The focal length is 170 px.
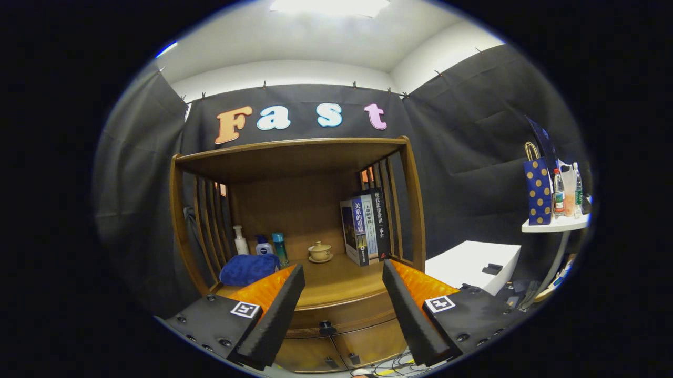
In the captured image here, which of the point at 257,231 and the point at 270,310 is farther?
the point at 257,231

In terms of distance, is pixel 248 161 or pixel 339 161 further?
pixel 339 161

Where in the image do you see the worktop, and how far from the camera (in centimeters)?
(337, 285), 40.4 centimeters

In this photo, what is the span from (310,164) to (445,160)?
47.01 inches

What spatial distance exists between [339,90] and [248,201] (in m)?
1.497

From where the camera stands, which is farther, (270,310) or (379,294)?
(379,294)

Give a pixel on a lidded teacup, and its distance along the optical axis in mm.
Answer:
(319, 251), 581 mm

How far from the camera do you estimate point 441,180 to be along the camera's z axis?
125.3 cm

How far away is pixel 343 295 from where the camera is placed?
346 mm

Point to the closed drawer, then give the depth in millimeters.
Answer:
(342, 313), 344 millimeters

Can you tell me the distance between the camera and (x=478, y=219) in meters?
0.949

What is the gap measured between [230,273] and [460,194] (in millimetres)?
1458

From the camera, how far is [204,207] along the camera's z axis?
38.1 cm

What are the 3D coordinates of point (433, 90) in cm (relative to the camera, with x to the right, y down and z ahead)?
(89.6, -119.2, 118.3)

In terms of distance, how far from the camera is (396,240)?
19.37 inches

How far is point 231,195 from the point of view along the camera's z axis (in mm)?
610

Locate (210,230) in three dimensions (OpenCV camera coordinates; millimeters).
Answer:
(-387, 115, 391)

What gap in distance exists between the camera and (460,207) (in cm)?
109.2

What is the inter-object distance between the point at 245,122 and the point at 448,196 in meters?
1.727

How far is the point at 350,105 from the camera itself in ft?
4.583

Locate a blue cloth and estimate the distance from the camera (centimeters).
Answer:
[246, 269], 41.3 centimeters
